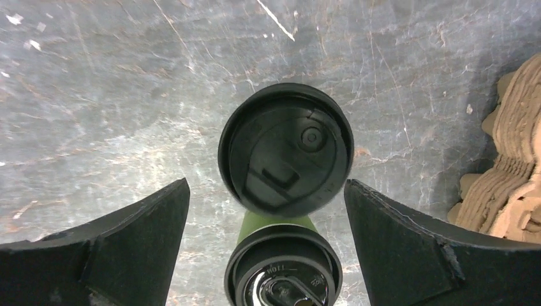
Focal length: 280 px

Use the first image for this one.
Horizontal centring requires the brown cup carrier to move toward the left.
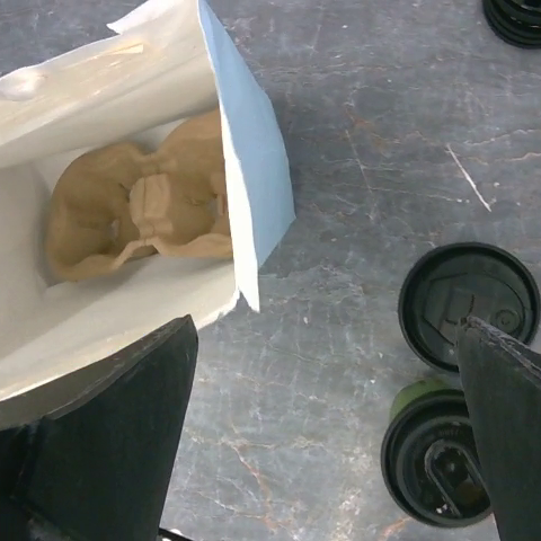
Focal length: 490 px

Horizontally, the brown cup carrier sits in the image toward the left.
